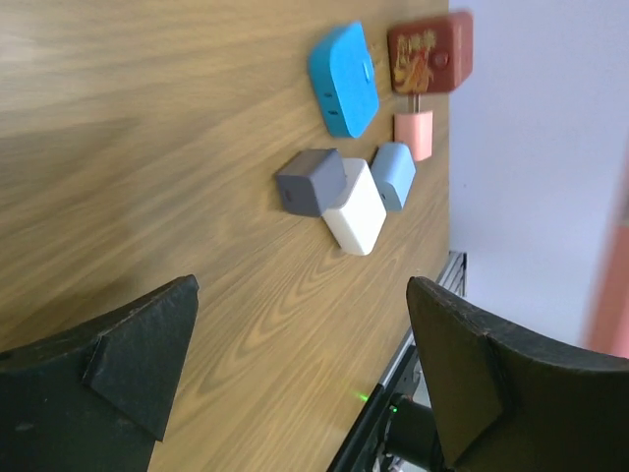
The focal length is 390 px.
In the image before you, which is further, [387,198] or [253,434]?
[387,198]

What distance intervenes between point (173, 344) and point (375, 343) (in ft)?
0.984

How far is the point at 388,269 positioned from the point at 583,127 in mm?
305

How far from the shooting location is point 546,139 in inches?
19.12

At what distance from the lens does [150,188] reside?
16.0 cm

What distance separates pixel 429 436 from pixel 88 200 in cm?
39.4

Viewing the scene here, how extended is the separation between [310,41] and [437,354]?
0.200 m

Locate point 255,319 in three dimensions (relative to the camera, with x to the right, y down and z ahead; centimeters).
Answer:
(-3.7, 4.6, 22.9)

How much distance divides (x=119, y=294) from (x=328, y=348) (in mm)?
191

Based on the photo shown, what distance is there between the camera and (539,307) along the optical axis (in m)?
0.620

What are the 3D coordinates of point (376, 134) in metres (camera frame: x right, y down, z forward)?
(0.051, -0.092, 0.330)

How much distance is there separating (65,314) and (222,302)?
78 mm

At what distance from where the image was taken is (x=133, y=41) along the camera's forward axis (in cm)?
14.5

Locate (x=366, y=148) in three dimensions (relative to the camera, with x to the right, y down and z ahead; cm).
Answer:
(4.0, -7.6, 31.6)

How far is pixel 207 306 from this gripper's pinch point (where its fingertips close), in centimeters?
7.0

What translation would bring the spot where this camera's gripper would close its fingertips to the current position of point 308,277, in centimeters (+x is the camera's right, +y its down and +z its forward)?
(-0.1, 0.9, 12.1)

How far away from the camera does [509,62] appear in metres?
0.462

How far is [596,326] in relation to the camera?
0.589 m

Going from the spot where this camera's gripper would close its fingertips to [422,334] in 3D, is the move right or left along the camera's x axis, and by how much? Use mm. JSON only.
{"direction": "right", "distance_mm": 43}

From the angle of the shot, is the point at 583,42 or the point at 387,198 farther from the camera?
the point at 583,42

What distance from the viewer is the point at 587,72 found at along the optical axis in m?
0.431

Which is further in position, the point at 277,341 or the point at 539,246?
the point at 539,246

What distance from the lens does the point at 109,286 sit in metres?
0.151

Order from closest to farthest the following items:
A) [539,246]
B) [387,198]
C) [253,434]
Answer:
[253,434] < [387,198] < [539,246]

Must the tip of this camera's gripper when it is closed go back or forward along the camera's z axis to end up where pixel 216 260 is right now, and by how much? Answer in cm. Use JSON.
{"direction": "forward", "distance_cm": 4.7}

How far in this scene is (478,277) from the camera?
648 millimetres

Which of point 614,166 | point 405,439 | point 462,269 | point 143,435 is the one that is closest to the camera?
point 143,435
